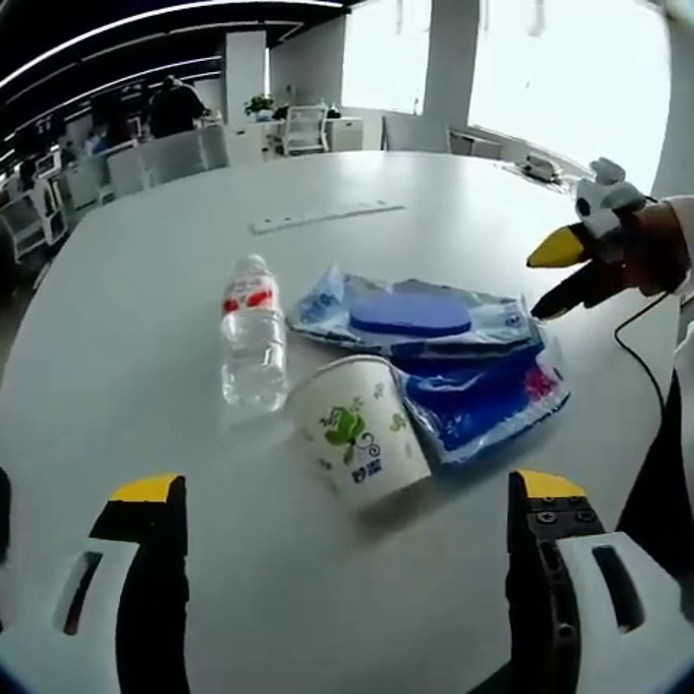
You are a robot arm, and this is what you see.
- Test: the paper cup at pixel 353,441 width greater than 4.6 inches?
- No.
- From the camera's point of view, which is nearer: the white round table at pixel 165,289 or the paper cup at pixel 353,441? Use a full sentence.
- Of the white round table at pixel 165,289 and the paper cup at pixel 353,441, the lower depth value goes to the paper cup.
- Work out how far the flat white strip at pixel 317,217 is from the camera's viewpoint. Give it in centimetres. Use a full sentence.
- In this image, the depth of the flat white strip at pixel 317,217 is roughly 49.5 centimetres.
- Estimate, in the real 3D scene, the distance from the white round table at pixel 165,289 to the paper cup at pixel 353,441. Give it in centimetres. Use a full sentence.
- The actual distance between the white round table at pixel 165,289 and the paper cup at pixel 353,441 is close to 32.2 centimetres.
